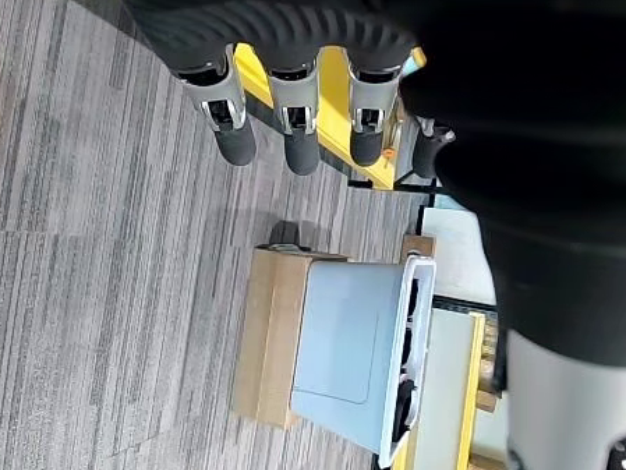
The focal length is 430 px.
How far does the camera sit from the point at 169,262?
841 millimetres

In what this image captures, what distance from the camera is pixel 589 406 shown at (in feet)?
0.197

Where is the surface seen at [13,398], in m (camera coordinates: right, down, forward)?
(-0.432, 0.236, 0.631)

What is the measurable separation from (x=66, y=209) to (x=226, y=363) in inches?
21.00

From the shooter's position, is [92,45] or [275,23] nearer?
[275,23]

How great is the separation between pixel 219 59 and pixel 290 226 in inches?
42.30

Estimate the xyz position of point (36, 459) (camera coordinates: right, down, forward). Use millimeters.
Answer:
(-425, 347, 668)

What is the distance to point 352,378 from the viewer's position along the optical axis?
97.1cm

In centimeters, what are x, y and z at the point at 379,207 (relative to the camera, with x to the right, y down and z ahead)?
(27.6, -11.3, 178.9)

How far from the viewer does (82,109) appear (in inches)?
25.84

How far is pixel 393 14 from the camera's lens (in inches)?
2.54

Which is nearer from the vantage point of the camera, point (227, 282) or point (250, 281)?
point (227, 282)

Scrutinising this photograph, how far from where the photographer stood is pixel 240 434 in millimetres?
1132

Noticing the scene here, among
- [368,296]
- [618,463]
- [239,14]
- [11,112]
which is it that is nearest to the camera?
[618,463]

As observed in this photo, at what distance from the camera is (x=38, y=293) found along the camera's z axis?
642 millimetres

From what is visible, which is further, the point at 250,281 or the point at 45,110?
the point at 250,281

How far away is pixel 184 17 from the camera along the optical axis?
0.087 m

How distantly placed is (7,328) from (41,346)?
59mm

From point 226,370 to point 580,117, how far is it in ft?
3.519

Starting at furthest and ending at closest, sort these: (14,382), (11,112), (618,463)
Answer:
(14,382)
(11,112)
(618,463)

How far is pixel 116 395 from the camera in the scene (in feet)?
2.562

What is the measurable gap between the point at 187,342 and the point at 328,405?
353 mm

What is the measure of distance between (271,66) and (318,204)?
1188 mm
